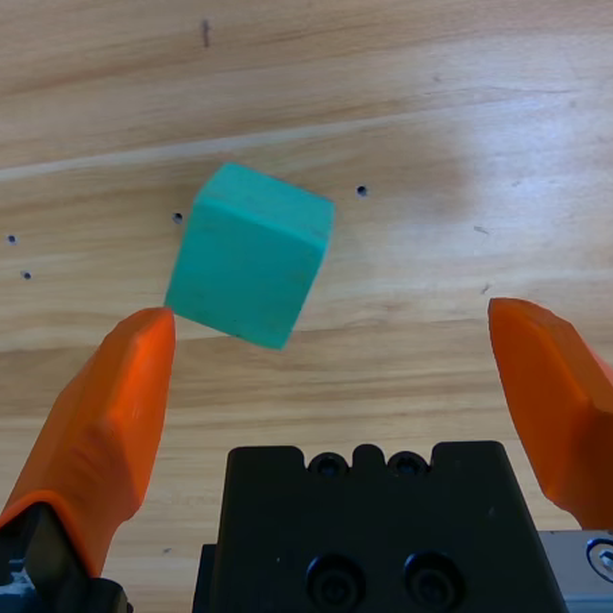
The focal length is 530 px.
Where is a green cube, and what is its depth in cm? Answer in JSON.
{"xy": [257, 234], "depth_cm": 15.1}
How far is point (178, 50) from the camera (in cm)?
16.8
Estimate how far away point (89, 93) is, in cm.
17.7
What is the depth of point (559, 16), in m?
0.152
